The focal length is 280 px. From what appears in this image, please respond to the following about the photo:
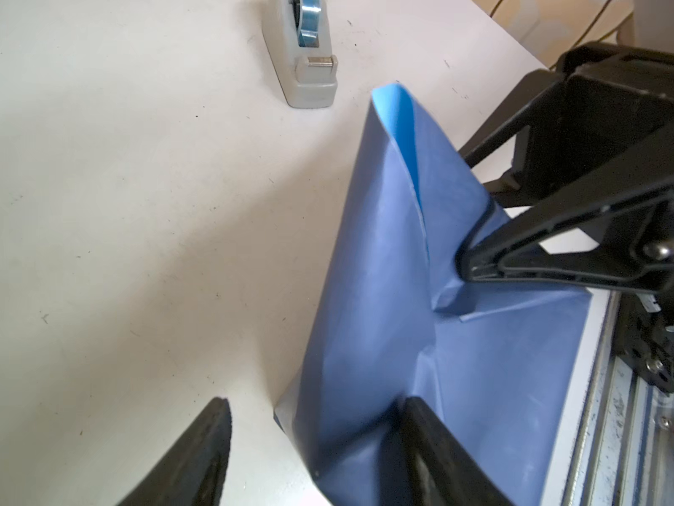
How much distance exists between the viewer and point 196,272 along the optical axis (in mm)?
211

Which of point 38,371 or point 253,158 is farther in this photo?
point 253,158

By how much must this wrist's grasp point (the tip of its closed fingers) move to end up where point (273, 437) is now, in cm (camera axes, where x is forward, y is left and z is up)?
(10.1, 3.8, -7.0)

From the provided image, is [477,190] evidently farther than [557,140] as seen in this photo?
No

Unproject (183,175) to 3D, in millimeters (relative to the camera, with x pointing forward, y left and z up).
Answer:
(232, 131, 62)

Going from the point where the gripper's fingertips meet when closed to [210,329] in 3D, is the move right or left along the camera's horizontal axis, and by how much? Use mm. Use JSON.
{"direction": "left", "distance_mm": 87}

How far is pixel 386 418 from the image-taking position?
0.089 metres

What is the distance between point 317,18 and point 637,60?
0.239 meters

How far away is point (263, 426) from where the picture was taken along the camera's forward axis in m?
0.195

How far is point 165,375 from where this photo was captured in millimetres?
185

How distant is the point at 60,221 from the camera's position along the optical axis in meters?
0.192

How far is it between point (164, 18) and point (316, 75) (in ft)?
0.564

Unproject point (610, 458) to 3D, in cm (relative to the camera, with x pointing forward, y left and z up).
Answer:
(27.8, -25.2, -17.7)

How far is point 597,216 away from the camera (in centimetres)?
11.0

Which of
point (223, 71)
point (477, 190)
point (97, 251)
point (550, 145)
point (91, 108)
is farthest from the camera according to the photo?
point (223, 71)

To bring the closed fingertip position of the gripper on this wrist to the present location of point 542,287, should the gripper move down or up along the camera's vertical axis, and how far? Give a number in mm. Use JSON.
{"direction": "up", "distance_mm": 35}

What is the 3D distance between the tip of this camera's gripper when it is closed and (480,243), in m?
0.094

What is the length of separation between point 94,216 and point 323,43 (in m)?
0.256

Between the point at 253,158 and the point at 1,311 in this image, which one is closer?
the point at 1,311

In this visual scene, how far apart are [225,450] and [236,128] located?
25.1 cm

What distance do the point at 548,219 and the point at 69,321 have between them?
10.75 inches

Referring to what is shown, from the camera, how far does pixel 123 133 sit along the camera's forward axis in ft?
0.743

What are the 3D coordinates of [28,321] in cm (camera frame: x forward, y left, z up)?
(16.9, 20.1, -4.2)

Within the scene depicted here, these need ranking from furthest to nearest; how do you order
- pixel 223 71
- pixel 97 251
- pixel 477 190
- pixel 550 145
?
pixel 223 71
pixel 97 251
pixel 550 145
pixel 477 190

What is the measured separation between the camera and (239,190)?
24.3 cm

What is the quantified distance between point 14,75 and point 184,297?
0.226m

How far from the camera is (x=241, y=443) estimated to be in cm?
18.8
